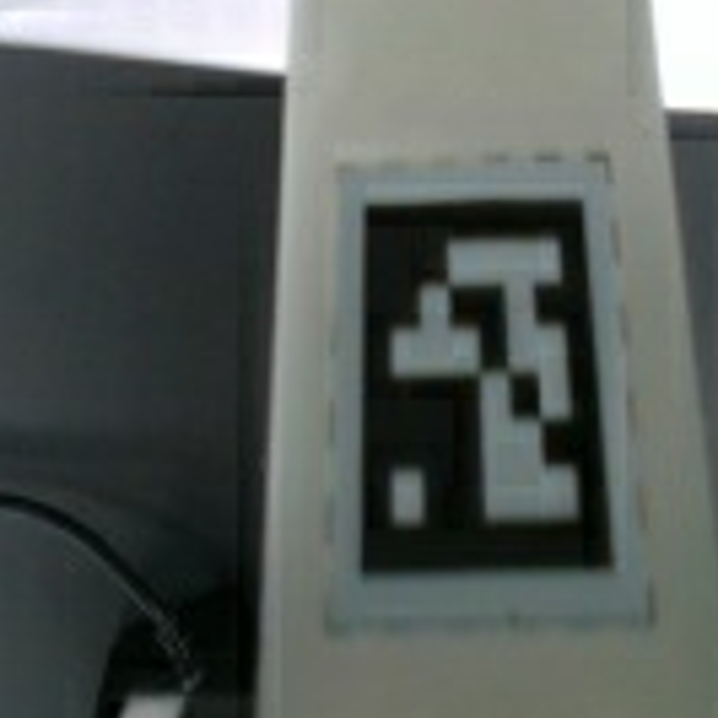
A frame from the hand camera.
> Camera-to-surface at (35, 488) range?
around 28.5 cm
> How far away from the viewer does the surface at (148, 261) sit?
around 24.4 cm
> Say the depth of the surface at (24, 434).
around 27.5 cm
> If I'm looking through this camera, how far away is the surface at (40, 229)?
around 24.2 cm
